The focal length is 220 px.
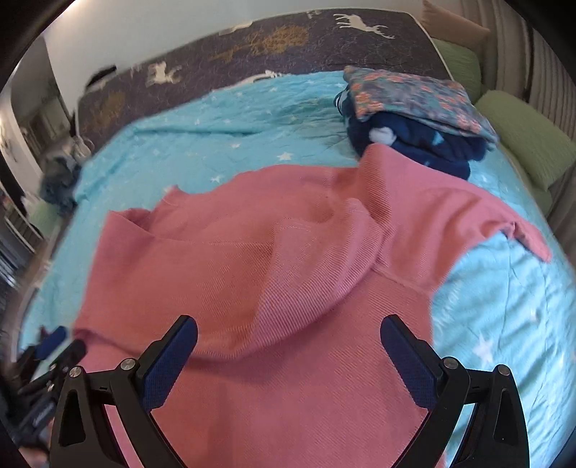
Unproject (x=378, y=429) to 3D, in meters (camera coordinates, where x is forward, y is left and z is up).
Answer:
(0.093, -0.052, -0.104)

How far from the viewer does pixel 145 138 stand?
65.2 centimetres

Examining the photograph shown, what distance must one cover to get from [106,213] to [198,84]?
67.2 centimetres

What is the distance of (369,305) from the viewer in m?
0.144

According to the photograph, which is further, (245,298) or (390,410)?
(245,298)

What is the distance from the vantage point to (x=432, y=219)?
179mm

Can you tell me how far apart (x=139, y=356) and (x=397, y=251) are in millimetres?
236

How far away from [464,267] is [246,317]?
19.1 cm

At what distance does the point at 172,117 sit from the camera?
2.062 ft

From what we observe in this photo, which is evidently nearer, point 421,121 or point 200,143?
point 421,121

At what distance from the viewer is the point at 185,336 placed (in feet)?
0.304

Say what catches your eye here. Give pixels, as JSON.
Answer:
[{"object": "dark deer-print mattress", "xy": [288, 43]}, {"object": "crumpled dark cloth", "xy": [58, 180]}]

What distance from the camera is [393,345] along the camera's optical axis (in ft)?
0.293

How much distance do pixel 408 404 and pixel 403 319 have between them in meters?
0.059

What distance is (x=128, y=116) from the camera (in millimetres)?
725

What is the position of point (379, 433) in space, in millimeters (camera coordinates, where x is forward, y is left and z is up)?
(91, -53, -107)

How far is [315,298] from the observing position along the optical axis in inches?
5.46

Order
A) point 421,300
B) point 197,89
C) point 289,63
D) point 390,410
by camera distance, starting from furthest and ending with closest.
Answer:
point 197,89
point 289,63
point 421,300
point 390,410
